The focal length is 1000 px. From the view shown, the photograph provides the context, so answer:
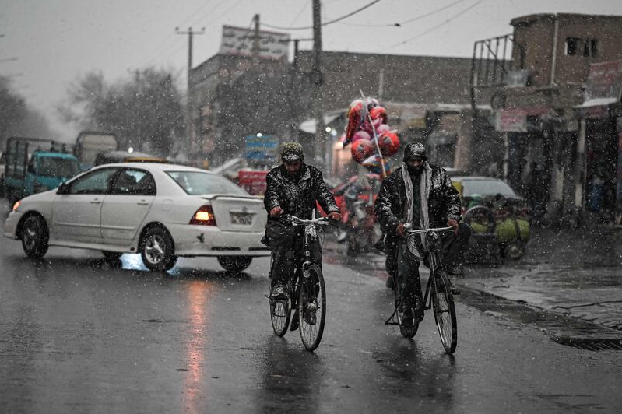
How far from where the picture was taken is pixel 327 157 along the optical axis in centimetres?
5322

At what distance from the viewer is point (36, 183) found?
31121mm

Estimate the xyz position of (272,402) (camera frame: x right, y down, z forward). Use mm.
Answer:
(-226, 1162, 5942)

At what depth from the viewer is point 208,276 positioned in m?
13.8

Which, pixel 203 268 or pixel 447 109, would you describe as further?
pixel 447 109

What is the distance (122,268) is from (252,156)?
902 inches

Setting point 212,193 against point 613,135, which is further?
point 613,135

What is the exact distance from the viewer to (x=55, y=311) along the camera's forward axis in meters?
9.59

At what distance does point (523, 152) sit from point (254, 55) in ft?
158

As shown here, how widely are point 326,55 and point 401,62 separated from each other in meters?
5.27

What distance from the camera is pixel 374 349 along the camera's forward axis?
813cm

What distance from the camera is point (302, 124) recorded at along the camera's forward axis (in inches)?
1981

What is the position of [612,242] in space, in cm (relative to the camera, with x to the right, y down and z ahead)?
(675, 79, 2242)

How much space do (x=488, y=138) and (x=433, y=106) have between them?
23.9 feet

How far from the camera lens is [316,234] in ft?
26.9

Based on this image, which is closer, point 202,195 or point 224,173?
point 202,195

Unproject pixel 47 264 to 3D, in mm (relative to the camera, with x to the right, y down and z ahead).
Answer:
(-3816, 827, 14475)

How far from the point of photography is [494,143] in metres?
35.9

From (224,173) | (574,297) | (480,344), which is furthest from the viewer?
(224,173)

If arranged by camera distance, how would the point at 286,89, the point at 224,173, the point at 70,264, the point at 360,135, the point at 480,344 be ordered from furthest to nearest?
the point at 286,89 > the point at 224,173 > the point at 360,135 > the point at 70,264 > the point at 480,344

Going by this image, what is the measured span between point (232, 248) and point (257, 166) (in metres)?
29.4

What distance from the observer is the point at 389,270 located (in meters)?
9.69

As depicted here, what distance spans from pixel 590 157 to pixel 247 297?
779 inches
